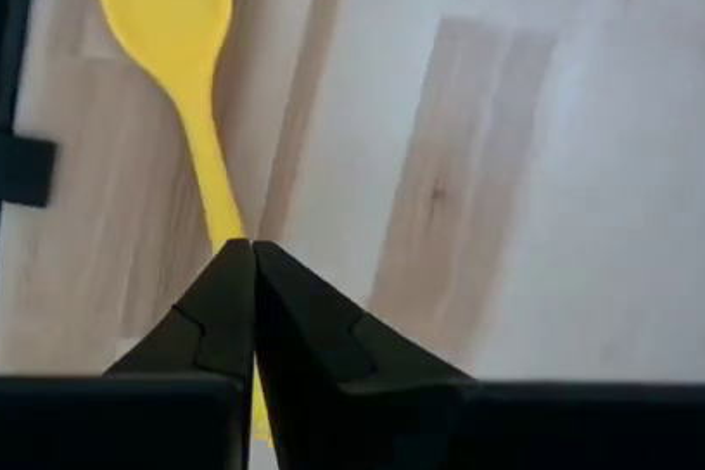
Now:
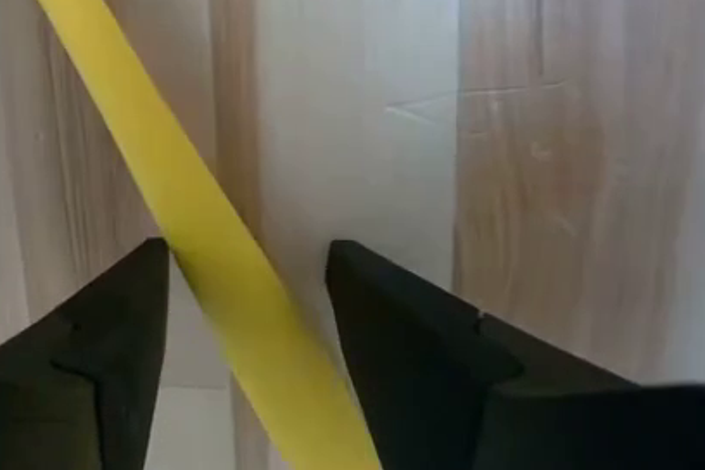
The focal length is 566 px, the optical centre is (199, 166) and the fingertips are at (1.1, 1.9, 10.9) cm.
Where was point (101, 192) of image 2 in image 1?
[187, 244]
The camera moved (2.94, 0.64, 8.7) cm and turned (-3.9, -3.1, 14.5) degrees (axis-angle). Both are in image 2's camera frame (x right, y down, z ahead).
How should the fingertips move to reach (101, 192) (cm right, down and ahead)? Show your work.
Match in image 1: (187, 244)
Lens distortion: small
With the camera's turn undone = (187, 244) rotated by (3.9, 3.1, -14.5) degrees = (232, 202)
Parallax in x = 232 − 101 = 131 px
Pixels from centre = 232 − 199 = 33 px
Depth = (focal length × move right − pixels from centre × move ahead) ÷ parallax = (566 × 2.94 − 33 × 8.7) ÷ 131 = (1664.04 − 287.1) ÷ 131 = 1376.94 ÷ 131 = 10.5 cm
Right of the camera = (x − centre x) × depth ÷ focal length = (101 − 199) × 10.5 ÷ 566 = -1.8 cm
Down from the camera = (y − centre y) × depth ÷ focal length = (192 − 166) × 10.5 ÷ 566 = 0.5 cm
From the fingertips = (right, down, depth) − fingertips = (-1.8, 0.5, 10.5) − (1.1, 1.9, 10.9) = (-2.9, -1.4, -0.4) cm
If I closed now, would that point be between the fingertips? maybe
